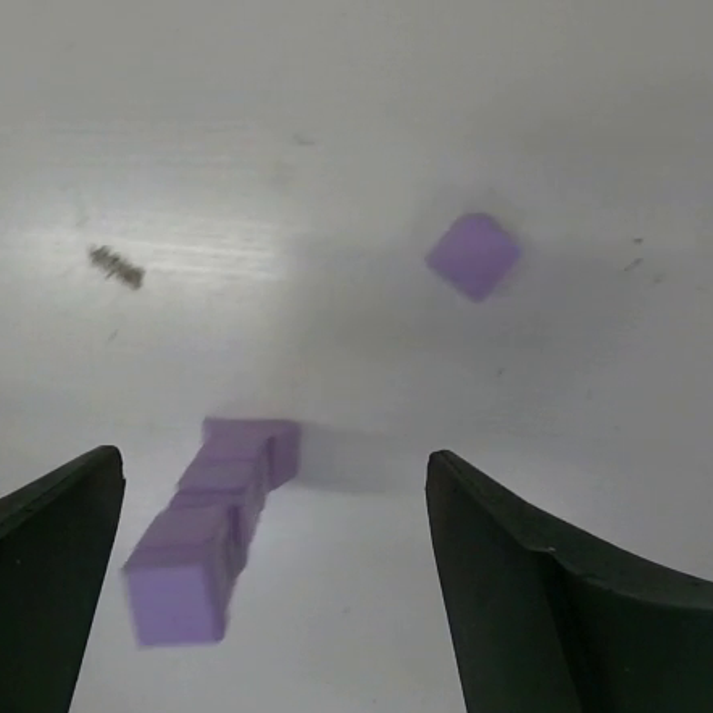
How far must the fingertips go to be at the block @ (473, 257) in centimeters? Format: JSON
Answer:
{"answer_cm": 18}
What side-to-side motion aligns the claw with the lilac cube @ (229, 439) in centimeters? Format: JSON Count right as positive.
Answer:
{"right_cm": -3}
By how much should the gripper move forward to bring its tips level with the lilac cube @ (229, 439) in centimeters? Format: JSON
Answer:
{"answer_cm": 10}
